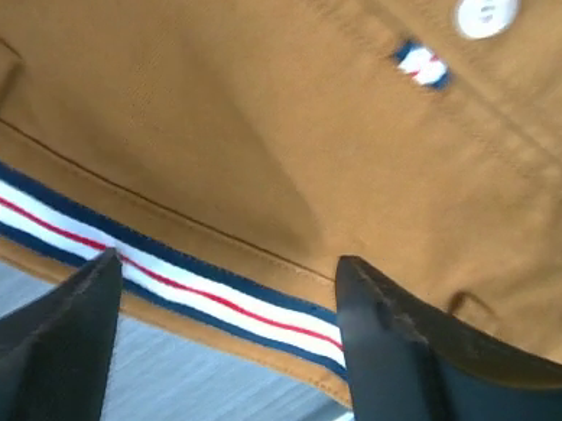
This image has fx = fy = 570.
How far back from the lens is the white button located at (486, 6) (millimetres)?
146 millimetres
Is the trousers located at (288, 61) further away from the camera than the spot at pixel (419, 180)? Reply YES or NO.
NO
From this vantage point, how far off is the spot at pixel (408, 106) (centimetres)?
15.7 centimetres
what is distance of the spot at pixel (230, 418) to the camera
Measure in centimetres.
27.1 centimetres
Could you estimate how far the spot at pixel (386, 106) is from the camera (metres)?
0.156 metres
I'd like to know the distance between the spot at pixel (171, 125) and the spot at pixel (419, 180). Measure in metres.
0.075 metres
